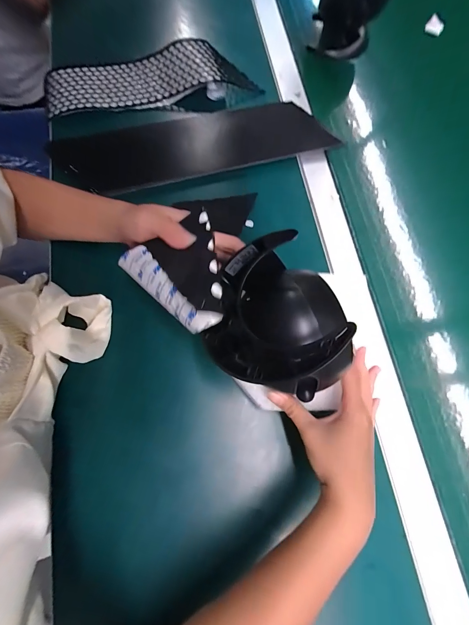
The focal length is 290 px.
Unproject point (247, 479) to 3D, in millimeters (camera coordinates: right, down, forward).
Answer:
(14, 180, 314)

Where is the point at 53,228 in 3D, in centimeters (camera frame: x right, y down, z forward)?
(-20.5, -9.6, 33.0)

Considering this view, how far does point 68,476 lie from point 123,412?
0.076 metres

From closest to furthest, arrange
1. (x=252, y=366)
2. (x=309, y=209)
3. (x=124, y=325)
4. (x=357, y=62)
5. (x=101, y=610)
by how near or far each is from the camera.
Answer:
1. (x=252, y=366)
2. (x=101, y=610)
3. (x=124, y=325)
4. (x=309, y=209)
5. (x=357, y=62)

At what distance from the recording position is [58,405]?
0.311 metres

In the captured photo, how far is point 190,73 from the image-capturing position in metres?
0.453

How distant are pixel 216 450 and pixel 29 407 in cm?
18.9

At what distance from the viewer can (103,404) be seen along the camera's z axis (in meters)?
0.327

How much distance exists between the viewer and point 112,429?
320mm

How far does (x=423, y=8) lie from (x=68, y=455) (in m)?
0.909

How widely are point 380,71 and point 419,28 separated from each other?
8.1cm

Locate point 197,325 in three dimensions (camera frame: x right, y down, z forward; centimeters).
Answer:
(-3.1, 1.1, 24.1)

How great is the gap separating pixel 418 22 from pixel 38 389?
0.828 m

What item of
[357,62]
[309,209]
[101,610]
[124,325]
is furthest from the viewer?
[357,62]

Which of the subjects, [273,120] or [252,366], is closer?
[252,366]

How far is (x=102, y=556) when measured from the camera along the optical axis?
0.269 metres

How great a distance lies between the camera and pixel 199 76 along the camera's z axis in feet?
1.459

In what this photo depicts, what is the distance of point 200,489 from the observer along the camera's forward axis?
30.9 cm

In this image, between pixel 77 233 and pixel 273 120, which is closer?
pixel 77 233

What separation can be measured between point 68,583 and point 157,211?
338 millimetres

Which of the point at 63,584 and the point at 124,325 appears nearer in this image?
the point at 63,584

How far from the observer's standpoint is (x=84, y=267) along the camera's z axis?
0.362 m

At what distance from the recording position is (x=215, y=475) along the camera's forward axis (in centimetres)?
31.6
